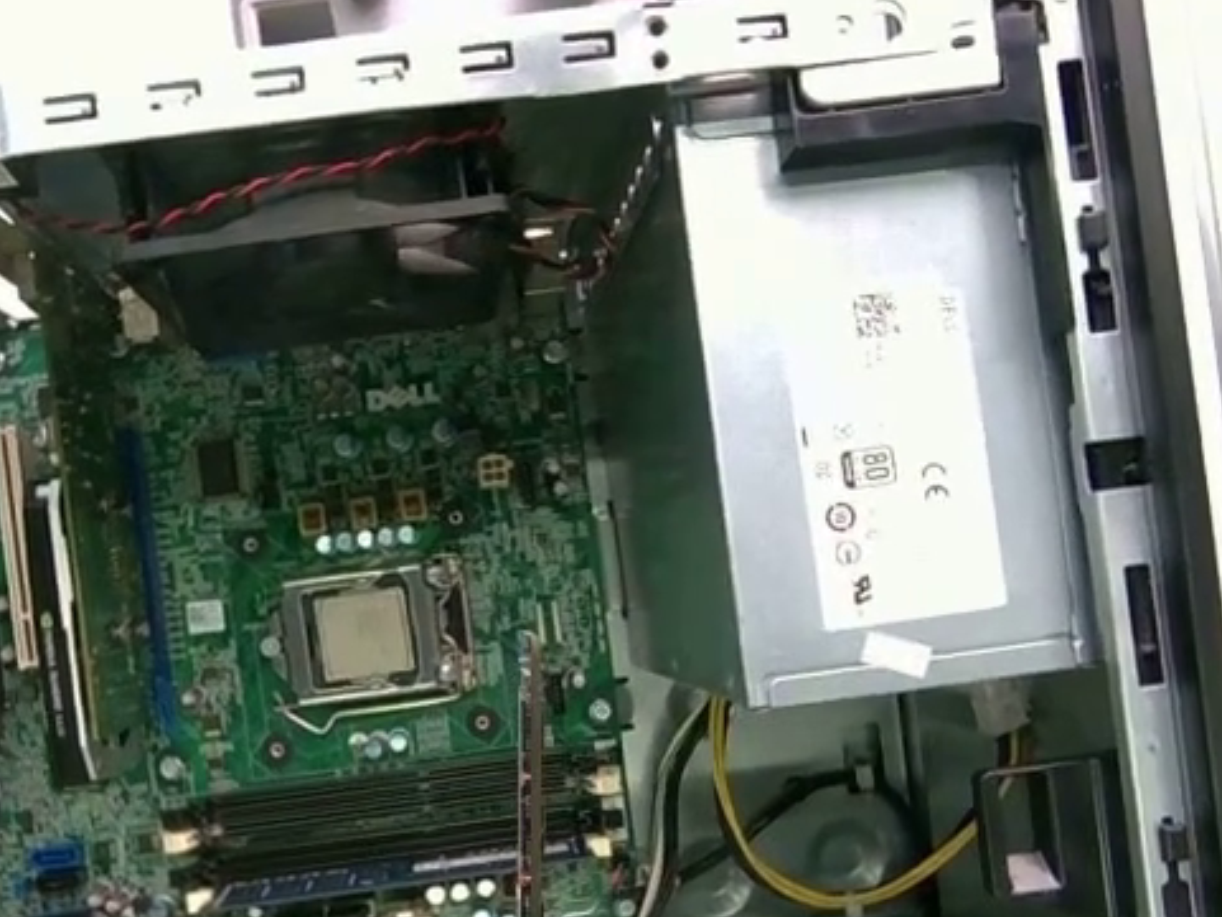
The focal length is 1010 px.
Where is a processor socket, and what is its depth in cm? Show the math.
Location: (372, 636)
Opposite edges: (286, 644), (467, 623)
Size in the image = sqrt((467 - 286)**2 + (644 - 623)**2) = 182 px
Real size ~ 6.5 cm
Distance = focal length * real size / size in the image = 1010 * 6.5 / 182 = 36.1 cm
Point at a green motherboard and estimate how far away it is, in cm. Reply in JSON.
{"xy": [242, 595], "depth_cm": 36.6}
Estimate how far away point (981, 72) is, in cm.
21.6
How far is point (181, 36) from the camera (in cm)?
37.8
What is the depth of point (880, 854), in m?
0.379
